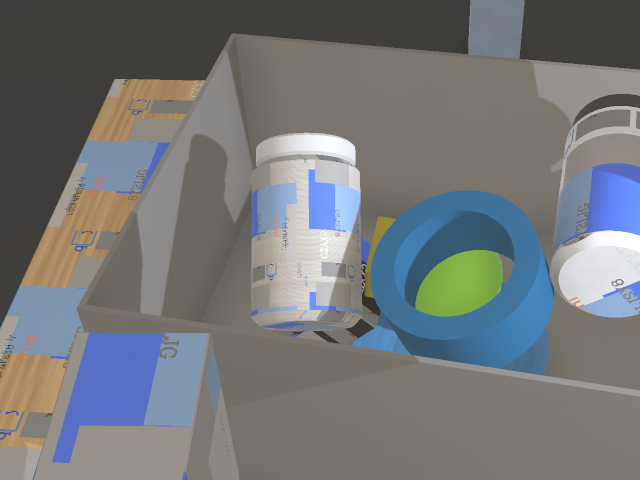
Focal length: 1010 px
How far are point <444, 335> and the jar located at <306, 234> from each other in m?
0.118 m.

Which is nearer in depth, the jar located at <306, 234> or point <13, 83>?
The jar located at <306, 234>.

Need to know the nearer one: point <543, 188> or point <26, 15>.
Point <543, 188>.

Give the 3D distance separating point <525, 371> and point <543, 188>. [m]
0.170 m.

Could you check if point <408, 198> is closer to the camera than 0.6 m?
No.

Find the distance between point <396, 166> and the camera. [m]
0.852 m.

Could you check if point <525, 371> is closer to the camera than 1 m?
Yes.

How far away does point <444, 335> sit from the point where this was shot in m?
0.599 m.

